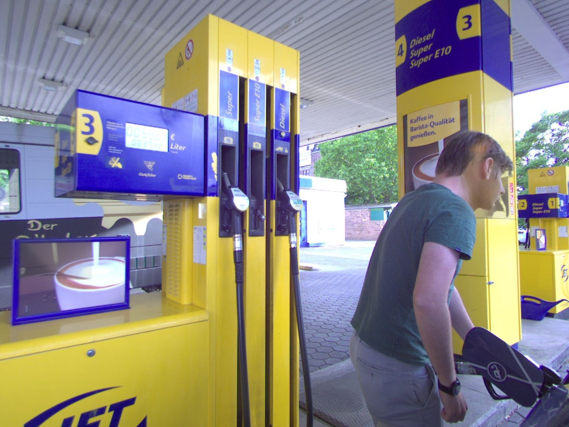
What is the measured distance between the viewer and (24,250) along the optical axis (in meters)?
4.28

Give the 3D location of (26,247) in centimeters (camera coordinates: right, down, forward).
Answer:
(-315, 40, 432)

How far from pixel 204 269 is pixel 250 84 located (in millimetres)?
9891

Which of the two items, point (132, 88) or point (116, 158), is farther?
point (116, 158)

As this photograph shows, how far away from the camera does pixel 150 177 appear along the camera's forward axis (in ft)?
4.12

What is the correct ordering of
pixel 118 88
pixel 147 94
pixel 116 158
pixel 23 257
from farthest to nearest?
pixel 23 257
pixel 116 158
pixel 147 94
pixel 118 88

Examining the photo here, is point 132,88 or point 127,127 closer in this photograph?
point 132,88

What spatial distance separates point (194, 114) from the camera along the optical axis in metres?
1.37

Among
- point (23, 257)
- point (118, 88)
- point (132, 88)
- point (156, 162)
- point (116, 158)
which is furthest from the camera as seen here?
point (23, 257)

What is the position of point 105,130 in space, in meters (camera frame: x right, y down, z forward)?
(-0.69, -0.31, 1.36)

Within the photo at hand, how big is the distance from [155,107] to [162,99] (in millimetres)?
203

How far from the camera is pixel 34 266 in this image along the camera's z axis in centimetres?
435

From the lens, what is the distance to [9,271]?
13.8 ft

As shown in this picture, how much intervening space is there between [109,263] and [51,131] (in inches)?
71.9

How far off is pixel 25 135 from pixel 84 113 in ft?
13.4

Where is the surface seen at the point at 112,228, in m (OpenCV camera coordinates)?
(-2.40, 0.20, 4.95)

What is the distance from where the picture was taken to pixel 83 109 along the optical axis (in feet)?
4.09

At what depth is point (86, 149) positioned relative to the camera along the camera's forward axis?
51.4 inches

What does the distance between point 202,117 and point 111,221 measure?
4007mm

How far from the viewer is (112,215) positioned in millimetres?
4769

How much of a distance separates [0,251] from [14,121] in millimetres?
1562

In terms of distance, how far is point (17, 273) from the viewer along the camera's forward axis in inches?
167

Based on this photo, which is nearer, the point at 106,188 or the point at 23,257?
the point at 106,188
